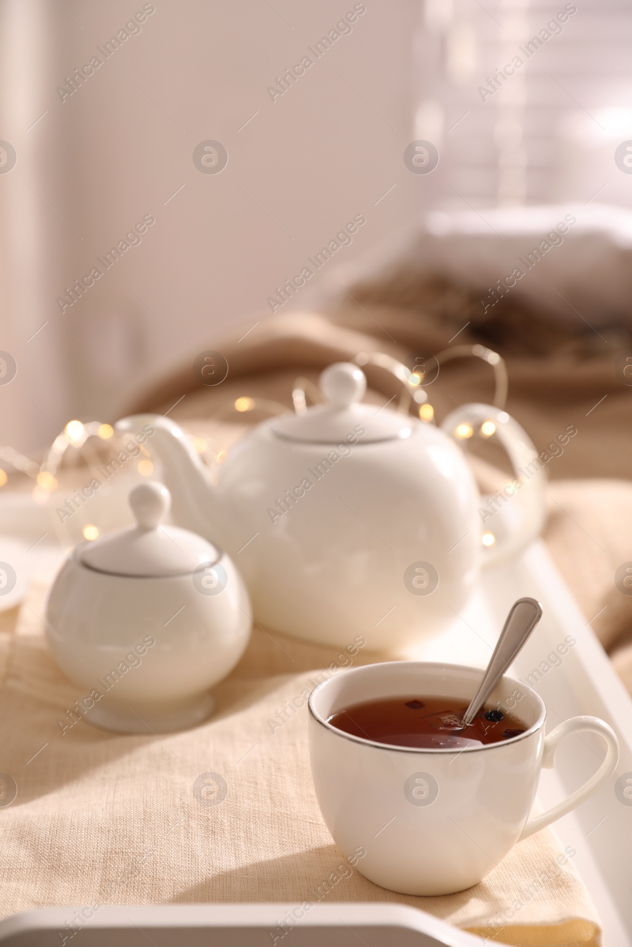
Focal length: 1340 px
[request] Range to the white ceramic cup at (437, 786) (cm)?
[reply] 50.7 centimeters
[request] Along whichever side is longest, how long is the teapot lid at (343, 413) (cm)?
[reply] 7.5 centimeters
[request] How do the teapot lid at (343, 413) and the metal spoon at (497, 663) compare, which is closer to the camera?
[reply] The metal spoon
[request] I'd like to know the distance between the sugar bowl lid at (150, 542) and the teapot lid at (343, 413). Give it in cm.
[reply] 13.2 centimeters
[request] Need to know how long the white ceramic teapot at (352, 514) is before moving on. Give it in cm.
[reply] 22.5 centimeters
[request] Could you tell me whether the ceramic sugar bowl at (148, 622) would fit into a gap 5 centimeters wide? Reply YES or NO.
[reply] NO
